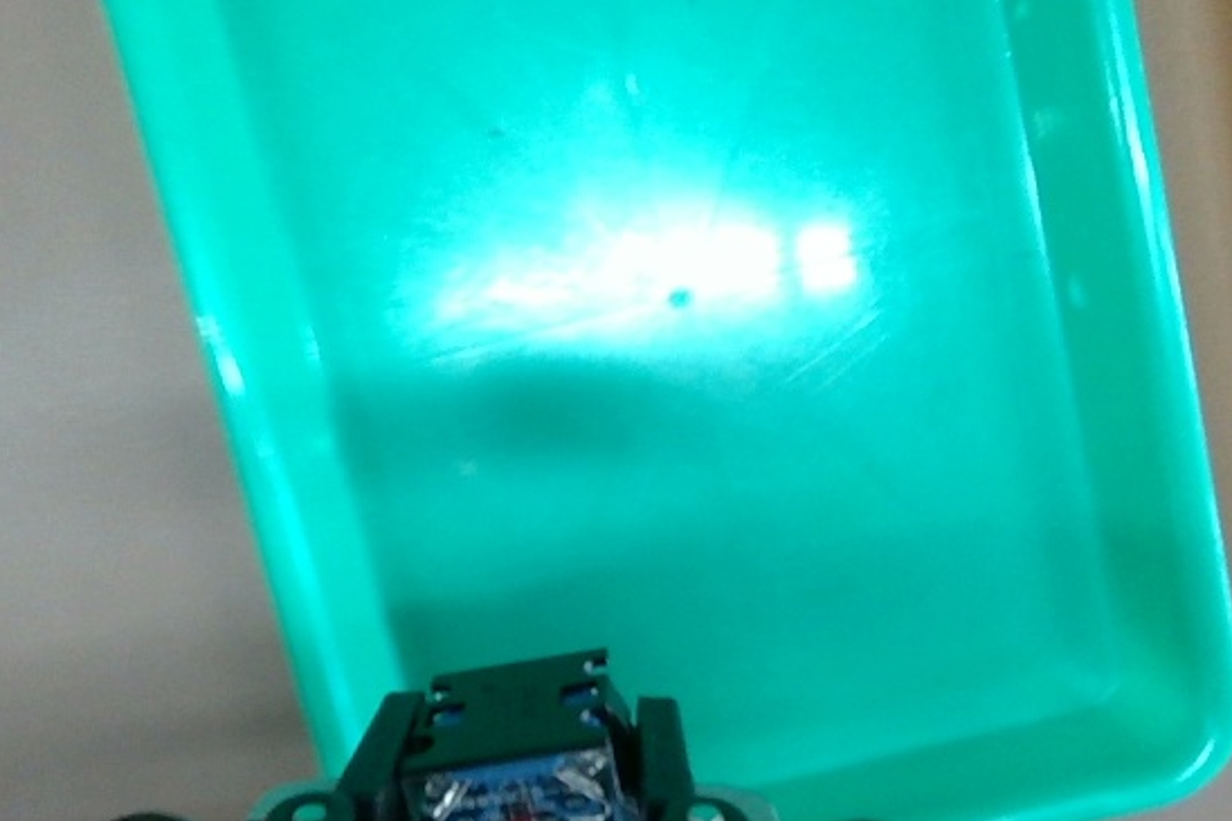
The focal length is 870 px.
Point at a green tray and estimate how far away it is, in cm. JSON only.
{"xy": [680, 266], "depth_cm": 25.0}
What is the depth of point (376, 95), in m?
0.245
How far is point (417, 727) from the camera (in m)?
0.143
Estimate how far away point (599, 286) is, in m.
0.250
